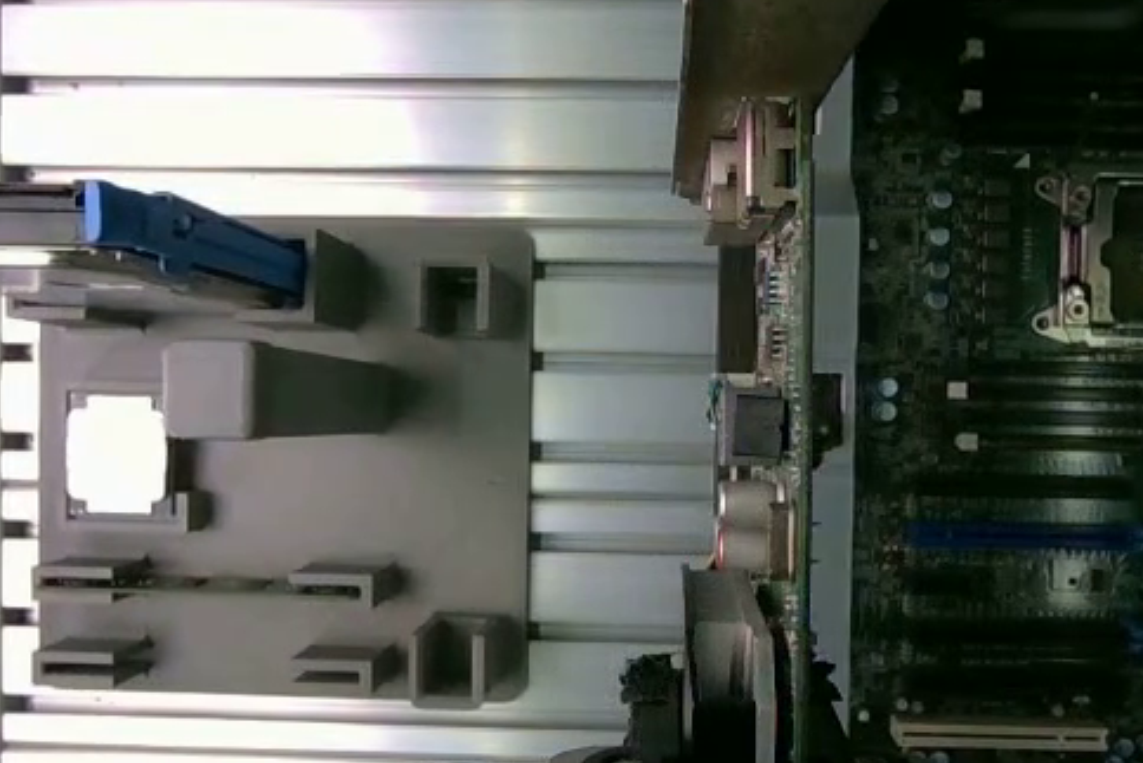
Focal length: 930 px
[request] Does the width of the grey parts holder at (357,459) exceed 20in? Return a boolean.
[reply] false
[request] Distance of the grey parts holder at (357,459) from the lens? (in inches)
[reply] About 16.0in from the camera.
